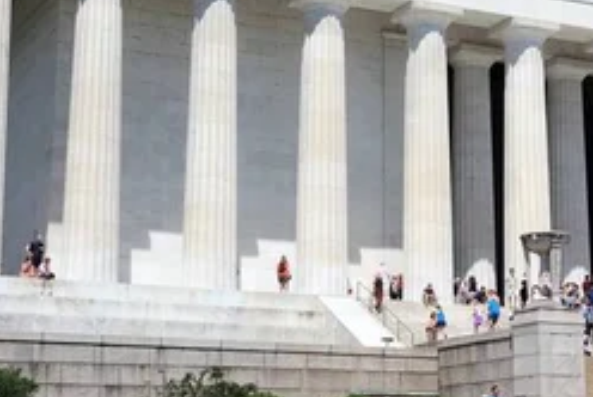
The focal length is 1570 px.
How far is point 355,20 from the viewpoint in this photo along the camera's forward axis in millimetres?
56404

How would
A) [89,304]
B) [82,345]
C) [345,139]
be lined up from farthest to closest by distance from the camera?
[345,139], [89,304], [82,345]

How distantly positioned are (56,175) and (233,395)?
18.8 m

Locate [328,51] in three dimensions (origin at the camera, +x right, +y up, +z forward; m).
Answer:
(1.04, 4.77, 50.97)

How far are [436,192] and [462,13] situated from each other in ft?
20.8

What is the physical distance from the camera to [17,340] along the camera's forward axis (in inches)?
1413

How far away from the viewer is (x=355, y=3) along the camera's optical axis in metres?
52.0

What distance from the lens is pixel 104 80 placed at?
1867 inches

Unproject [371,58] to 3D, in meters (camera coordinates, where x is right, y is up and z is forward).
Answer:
(2.73, 5.08, 56.98)

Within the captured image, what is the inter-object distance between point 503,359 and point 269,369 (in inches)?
221

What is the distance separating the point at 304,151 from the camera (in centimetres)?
5050

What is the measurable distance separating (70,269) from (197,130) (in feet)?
19.6

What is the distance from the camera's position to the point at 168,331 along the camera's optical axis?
43.0 meters

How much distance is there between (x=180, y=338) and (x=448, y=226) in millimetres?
15361

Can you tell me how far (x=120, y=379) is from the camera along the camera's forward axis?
1415 inches

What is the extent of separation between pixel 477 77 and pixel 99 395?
25.8 m

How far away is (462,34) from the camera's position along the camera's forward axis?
5674cm

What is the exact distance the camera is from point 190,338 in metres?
40.1

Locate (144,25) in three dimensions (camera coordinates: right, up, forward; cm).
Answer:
(-514, 589, 5365)

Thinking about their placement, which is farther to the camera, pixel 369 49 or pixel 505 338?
pixel 369 49

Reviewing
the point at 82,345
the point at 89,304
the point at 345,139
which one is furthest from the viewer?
the point at 345,139

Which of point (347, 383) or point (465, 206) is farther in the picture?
point (465, 206)

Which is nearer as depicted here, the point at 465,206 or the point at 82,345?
the point at 82,345
